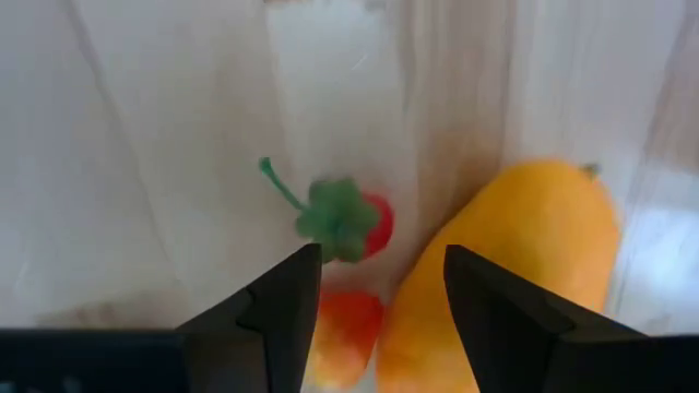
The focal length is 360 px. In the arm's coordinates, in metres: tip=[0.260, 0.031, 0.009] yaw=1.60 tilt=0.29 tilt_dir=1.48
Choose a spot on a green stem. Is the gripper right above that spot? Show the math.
Green stem: at (354, 223)
Spot straight below the gripper: (375, 245)
Error right in the image: about -0.006 m
Error up in the image: about 0.008 m
Image right, in the arm's axes = (cos(yaw), sin(yaw)) = (cos(1.60), sin(1.60)) = (-0.029, 1.000)
Image up, in the arm's axes = (-sin(yaw), cos(yaw)) = (-1.000, -0.029)
Move = error right * image right + error up * image up = -0.006 * (-0.029, 1.000) + 0.008 * (-1.000, -0.029) = (-0.008, -0.006) m
Goal = tip + move = (0.260, 0.031) + (-0.008, -0.006) = (0.252, 0.025) m
Length of the move = sqrt((-0.008)^2 + (-0.006)^2) = 0.010 m
Lined up (within 0.02 m)? 0.010 < 0.02, so yes
